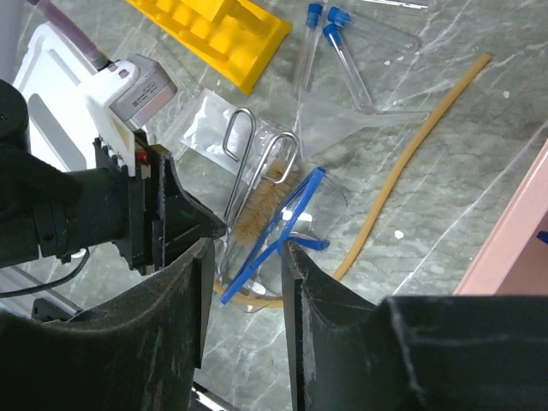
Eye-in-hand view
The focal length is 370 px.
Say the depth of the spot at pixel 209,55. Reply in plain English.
Approximately 377 mm.
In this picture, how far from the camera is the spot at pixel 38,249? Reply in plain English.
The depth is 235 mm.
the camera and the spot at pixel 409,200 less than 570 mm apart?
Yes.
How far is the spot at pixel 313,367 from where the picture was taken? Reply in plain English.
Somewhere near 75 mm.
